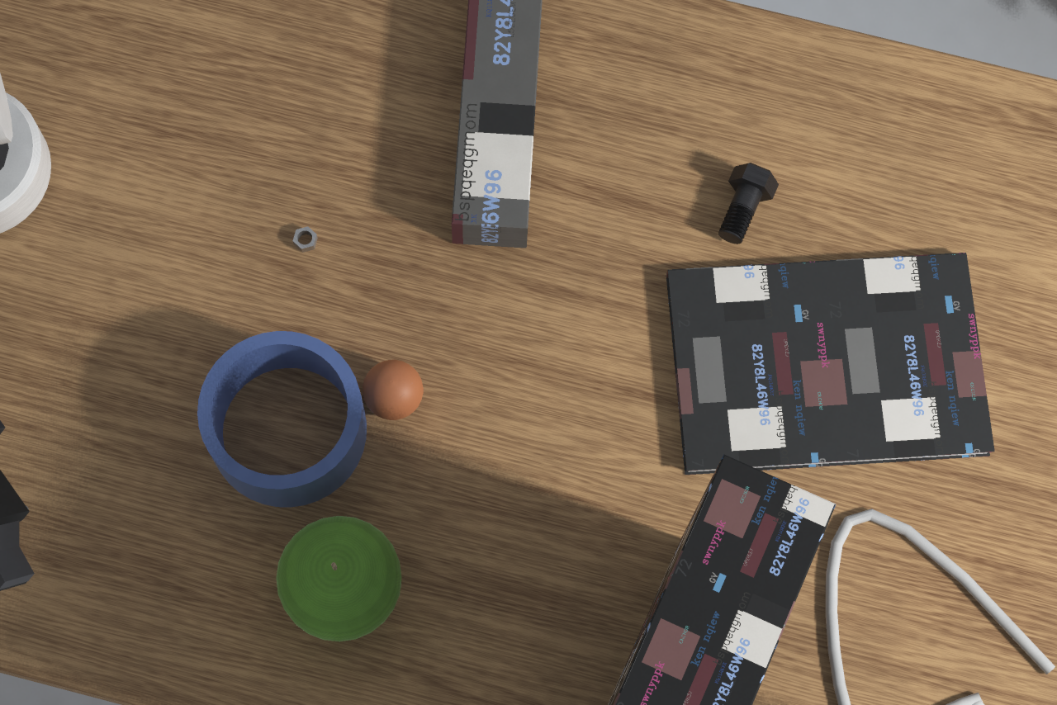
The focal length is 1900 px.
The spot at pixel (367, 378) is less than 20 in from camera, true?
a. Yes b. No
b
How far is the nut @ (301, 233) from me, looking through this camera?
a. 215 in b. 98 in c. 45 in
c
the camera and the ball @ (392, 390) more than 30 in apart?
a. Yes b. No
a
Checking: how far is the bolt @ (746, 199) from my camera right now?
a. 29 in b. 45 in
b
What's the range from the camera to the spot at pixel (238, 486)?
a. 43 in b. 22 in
a
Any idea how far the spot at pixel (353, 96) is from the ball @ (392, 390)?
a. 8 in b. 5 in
a
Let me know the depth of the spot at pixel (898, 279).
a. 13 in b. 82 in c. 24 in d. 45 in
d
